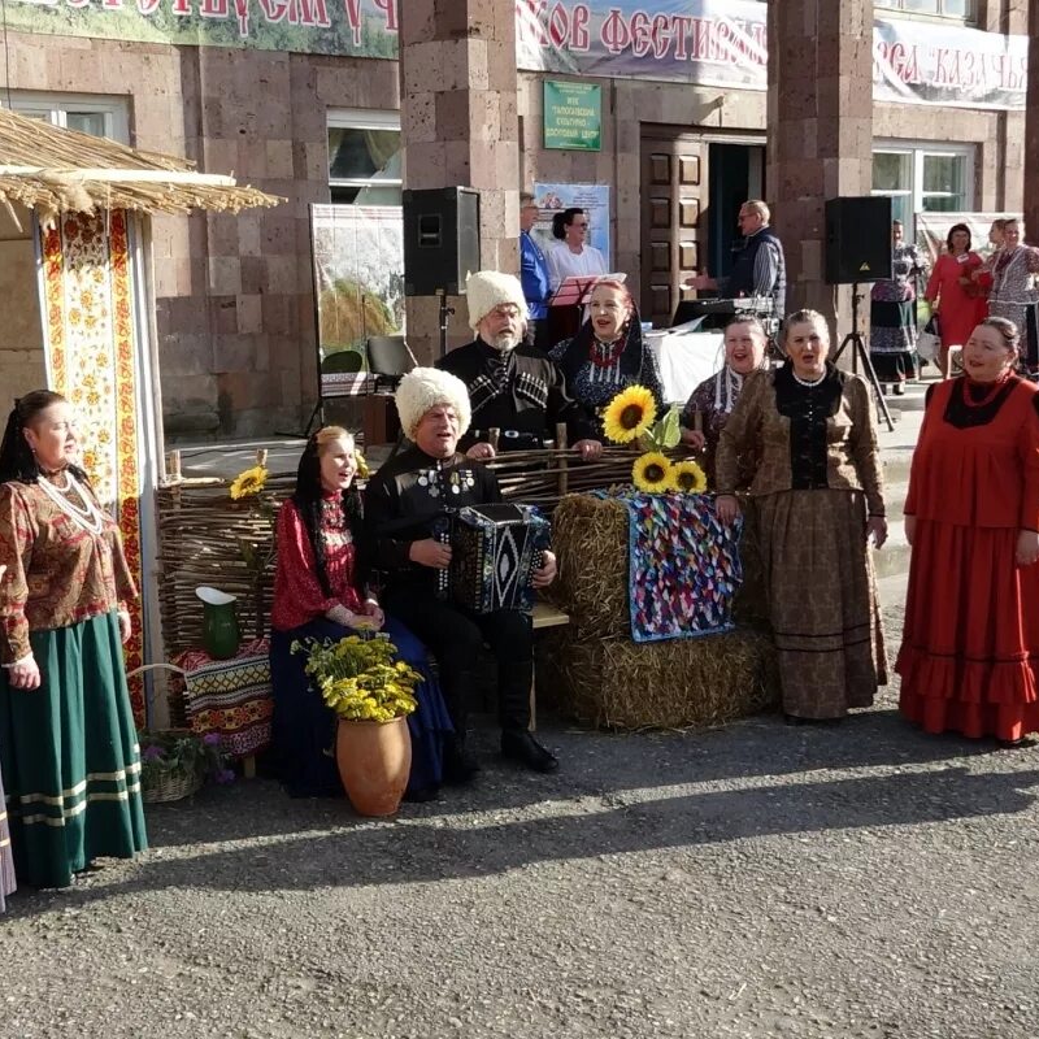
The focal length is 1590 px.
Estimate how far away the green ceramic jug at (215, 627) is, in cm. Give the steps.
Opposite edges: (213, 587), (224, 660)
True span ≈ 29.1 cm
Span in pixels = √((224 - 213)² + (660 - 587)²) = 74 px
Depth = focal length · true span / span in pixels = 1590 · 29.1 / 74 = 625.3 cm
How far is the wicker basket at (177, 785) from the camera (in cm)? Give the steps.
Opposite edges: (143, 783), (203, 785)
True span ≈ 22.5 cm
Span in pixels = √((203 - 143)² + (785 - 783)²) = 60 px
Depth = focal length · true span / span in pixels = 1590 · 22.5 / 60 = 596.2 cm
